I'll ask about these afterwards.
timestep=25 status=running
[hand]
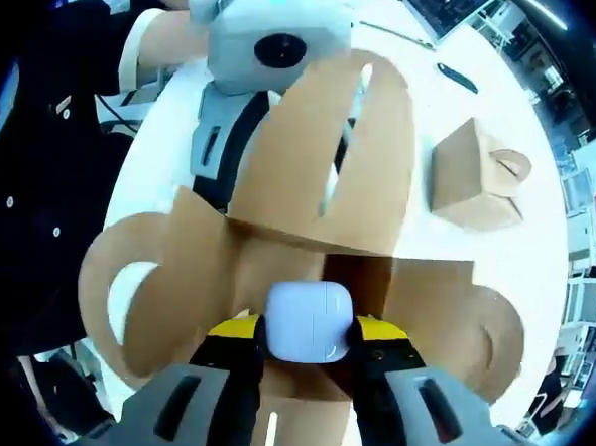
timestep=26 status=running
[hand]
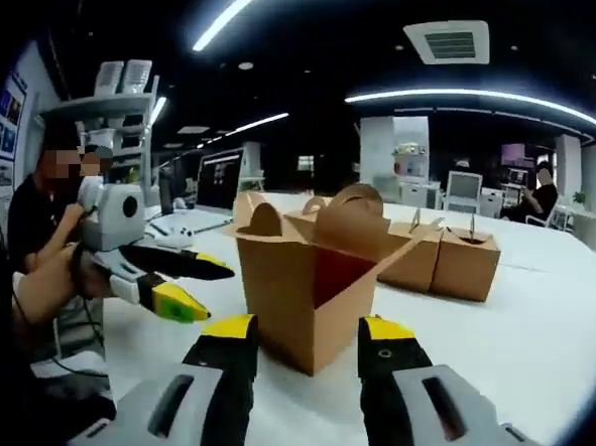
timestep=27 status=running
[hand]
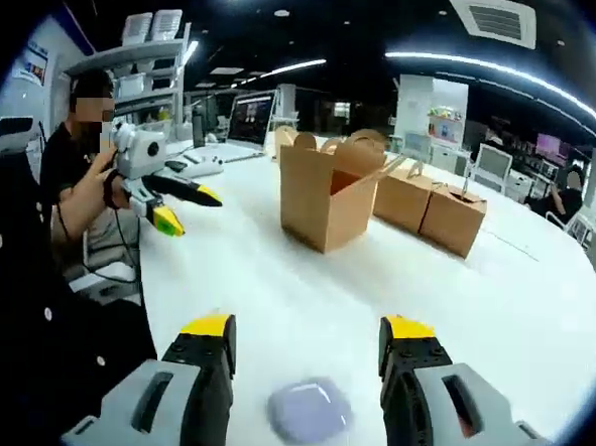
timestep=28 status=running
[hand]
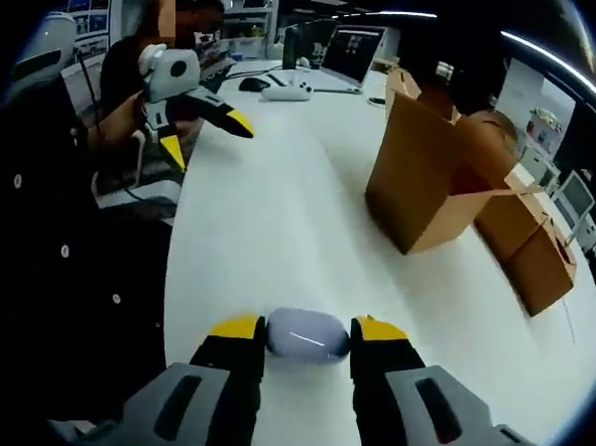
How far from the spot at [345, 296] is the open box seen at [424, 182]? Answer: 11.2 cm or so.
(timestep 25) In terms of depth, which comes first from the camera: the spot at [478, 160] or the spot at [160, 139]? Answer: Pretty sure it's the spot at [478, 160].
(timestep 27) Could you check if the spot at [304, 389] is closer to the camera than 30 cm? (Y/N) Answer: Y
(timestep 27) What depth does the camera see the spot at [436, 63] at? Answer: I'd say 279.0 cm.
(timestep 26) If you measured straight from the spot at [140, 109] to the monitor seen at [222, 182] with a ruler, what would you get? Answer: Somewhere around 209.4 cm.
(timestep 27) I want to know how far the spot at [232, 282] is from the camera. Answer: Somewhere near 22.2 cm.
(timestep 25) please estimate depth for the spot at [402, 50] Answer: It's 27.0 cm away.
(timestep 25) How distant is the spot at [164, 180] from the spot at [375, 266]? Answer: It's about 21.4 cm.
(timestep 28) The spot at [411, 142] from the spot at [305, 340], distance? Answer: Straight line: 16.2 cm.
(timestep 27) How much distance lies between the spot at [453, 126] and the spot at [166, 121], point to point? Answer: Close to 429.3 cm.
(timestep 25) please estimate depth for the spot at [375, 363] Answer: I'd estimate 6.2 cm.
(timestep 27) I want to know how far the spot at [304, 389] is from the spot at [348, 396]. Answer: The distance is about 3.4 cm.
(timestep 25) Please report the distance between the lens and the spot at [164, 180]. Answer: The spot at [164, 180] sits about 19.2 cm away.
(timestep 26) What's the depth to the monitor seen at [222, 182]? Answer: 77.2 cm or so.
